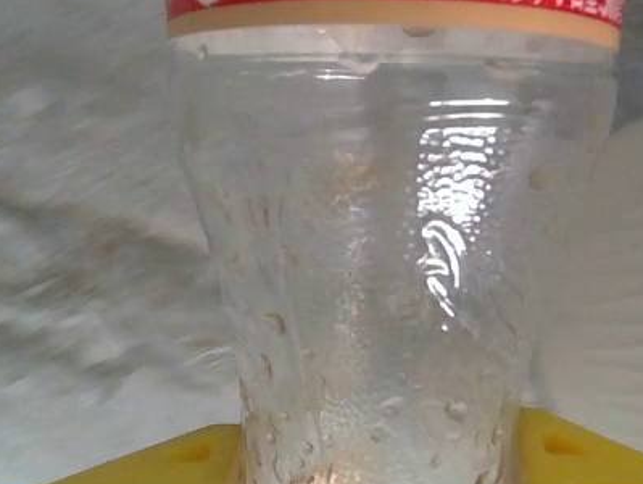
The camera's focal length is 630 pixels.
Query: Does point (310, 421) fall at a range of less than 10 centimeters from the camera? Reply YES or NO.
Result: YES
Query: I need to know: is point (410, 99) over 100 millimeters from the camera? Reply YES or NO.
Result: NO
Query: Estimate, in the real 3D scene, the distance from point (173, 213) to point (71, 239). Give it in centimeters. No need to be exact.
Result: roughly 4 centimeters
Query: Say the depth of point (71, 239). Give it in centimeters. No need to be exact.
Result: roughly 24 centimeters
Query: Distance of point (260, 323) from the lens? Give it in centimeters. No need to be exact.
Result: roughly 7 centimeters
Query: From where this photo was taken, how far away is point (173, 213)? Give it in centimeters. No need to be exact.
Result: roughly 26 centimeters
